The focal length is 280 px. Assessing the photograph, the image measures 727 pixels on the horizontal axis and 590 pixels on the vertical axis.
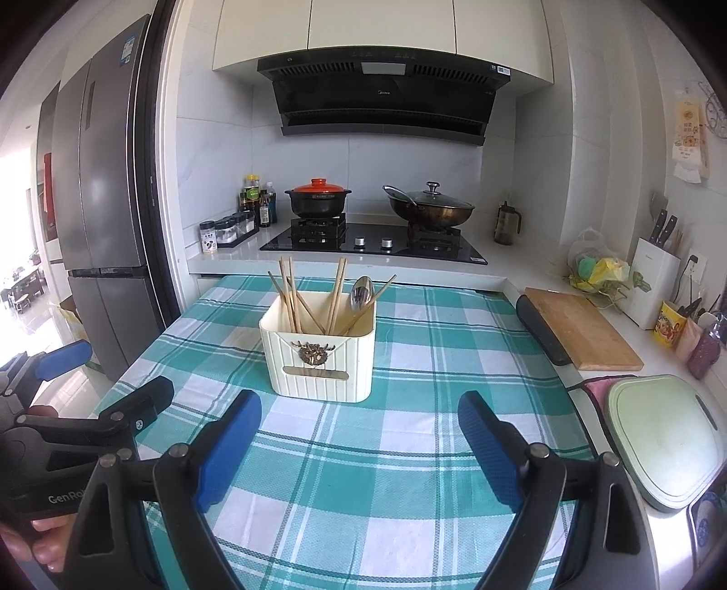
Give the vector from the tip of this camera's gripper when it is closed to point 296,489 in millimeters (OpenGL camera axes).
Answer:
(-77, -177, -156)

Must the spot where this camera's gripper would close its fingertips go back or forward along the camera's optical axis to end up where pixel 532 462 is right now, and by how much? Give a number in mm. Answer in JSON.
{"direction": "back", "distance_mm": 61}

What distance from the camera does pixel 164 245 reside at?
72.4 centimetres

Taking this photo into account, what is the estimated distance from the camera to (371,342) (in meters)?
0.37

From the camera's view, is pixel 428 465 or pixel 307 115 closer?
pixel 428 465

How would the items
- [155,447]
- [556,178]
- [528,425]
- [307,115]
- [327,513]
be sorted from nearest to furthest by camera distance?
[327,513] → [155,447] → [528,425] → [556,178] → [307,115]

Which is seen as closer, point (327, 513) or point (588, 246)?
point (327, 513)

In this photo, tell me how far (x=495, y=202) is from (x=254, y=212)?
112.4 cm

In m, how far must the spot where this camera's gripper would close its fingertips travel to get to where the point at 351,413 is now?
0.29

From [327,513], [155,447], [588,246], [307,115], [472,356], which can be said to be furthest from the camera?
[307,115]

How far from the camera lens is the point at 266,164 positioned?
1165mm

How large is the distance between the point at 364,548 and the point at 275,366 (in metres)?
0.28

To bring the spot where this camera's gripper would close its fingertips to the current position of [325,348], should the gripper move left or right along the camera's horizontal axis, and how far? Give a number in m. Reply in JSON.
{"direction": "left", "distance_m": 0.044}

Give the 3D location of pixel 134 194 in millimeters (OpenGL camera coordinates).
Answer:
(-746, 400, -641)

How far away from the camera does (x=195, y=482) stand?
0.06 m

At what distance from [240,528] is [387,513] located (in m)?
0.17

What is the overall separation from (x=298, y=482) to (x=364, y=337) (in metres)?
0.20

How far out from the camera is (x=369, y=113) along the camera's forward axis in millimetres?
927

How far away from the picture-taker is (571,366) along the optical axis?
39.5 centimetres

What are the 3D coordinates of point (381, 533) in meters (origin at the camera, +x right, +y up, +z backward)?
(0.026, -0.243, -0.238)

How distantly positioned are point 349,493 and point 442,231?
0.89 meters

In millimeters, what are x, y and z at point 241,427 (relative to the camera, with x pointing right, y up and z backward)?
(-47, -45, -98)

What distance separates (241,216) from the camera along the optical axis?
0.98 metres

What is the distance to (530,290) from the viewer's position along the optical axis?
2.036 feet

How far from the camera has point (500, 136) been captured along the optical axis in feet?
3.23

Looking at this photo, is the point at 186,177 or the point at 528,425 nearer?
the point at 528,425

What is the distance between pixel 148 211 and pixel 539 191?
138.5 centimetres
